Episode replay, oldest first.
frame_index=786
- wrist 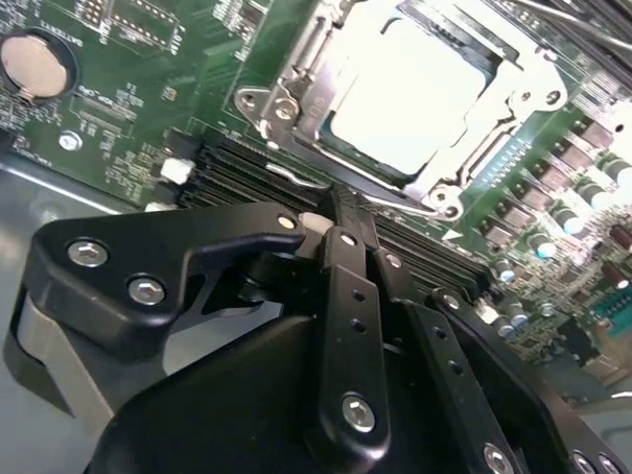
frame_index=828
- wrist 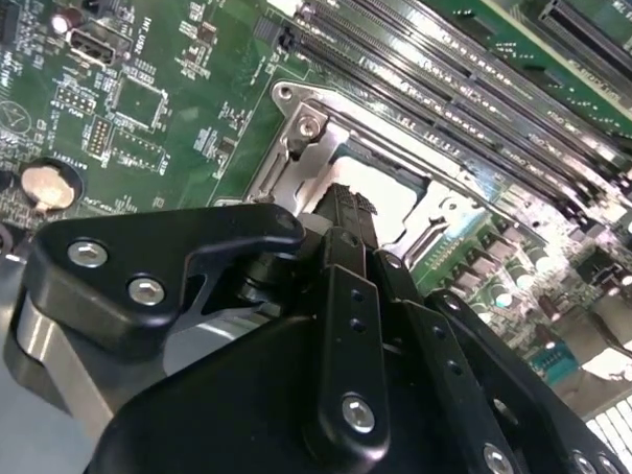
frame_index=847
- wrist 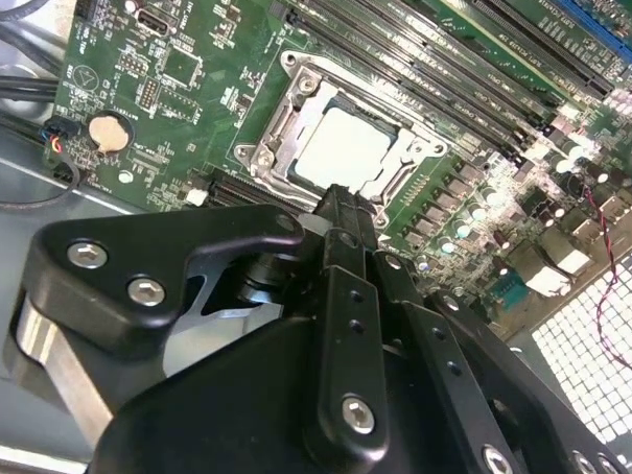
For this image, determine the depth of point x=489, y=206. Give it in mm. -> 252
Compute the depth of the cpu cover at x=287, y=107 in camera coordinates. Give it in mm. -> 209
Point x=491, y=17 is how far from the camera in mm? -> 186
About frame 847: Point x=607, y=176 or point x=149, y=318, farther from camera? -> point x=607, y=176
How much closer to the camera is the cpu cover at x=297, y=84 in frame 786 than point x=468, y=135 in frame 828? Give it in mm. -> 21
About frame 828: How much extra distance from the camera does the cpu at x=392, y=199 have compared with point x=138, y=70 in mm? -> 24
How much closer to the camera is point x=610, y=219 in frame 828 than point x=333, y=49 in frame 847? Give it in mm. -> 36
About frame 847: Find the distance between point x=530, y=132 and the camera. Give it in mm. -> 218
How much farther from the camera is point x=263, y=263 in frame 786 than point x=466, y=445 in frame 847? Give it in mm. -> 41
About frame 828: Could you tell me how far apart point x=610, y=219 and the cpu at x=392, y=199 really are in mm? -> 87
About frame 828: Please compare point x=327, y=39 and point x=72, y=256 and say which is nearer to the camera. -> point x=72, y=256
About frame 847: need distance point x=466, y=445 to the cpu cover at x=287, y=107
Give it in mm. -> 178
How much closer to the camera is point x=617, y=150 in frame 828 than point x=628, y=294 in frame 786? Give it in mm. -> 38
